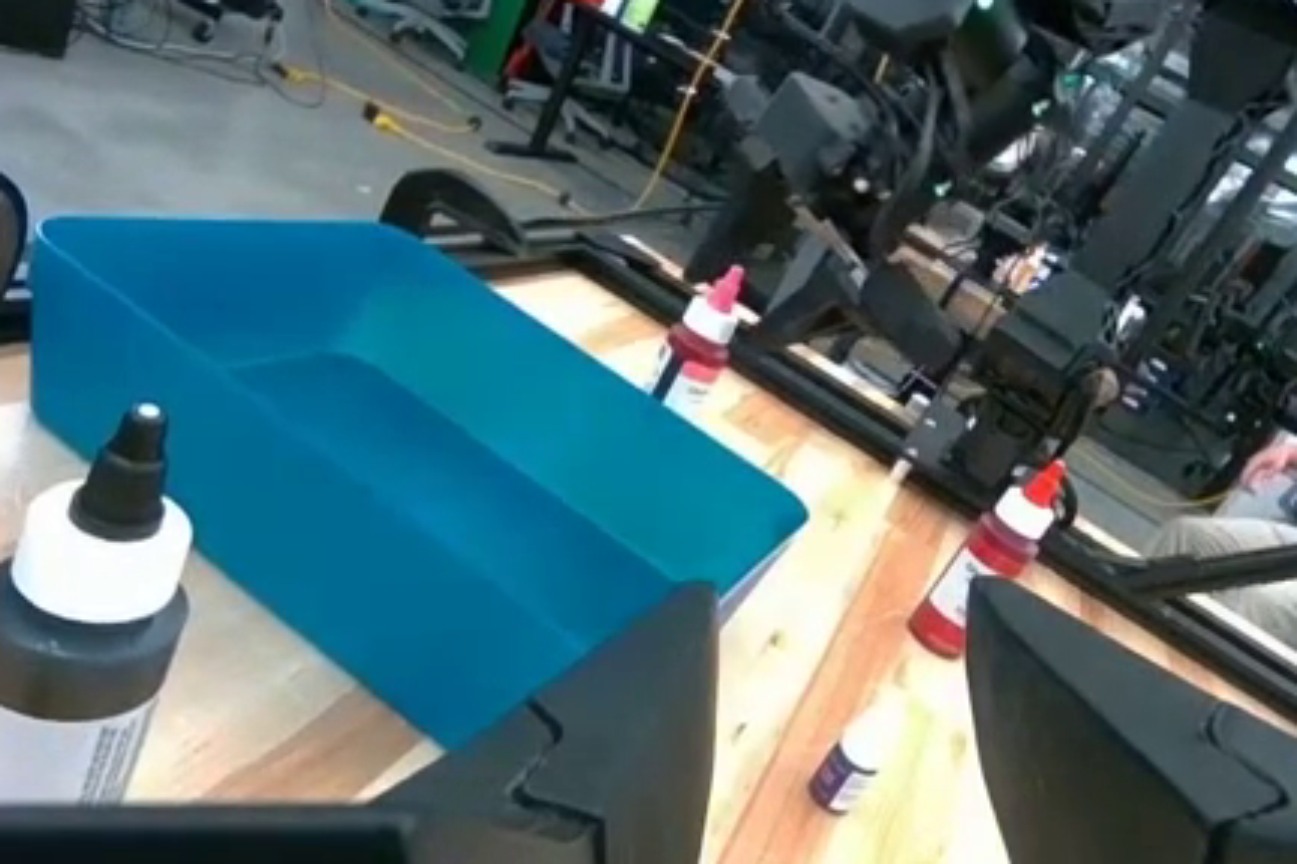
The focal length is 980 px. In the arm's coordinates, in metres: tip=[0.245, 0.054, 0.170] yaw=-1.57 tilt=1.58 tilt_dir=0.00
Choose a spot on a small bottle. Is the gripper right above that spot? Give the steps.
Small bottle: at (82, 600)
Where the gripper would land: below the picture
Gap right in the picture ≈ -0.103 m
Gap up in the picture ≈ 0.060 m
Picture right, in the arm's axes = (cos(yaw), sin(yaw)) = (cos(-1.57), sin(-1.57)) = (0.001, -1.000)
Picture up, in the arm's axes = (-sin(yaw), cos(yaw)) = (1.000, 0.001)
Move = gap right × picture right + gap up × picture up = -0.103 × (0.001, -1.000) + 0.060 × (1.000, 0.001) = (0.060, 0.103) m
Target = tip + move = (0.245, 0.054) + (0.060, 0.103) = (0.305, 0.157) m
Length of the move = √(0.060² + 0.103²) = 0.119 m
Lined up (within 0.02 m)? 0.119 ≥ 0.02, so no
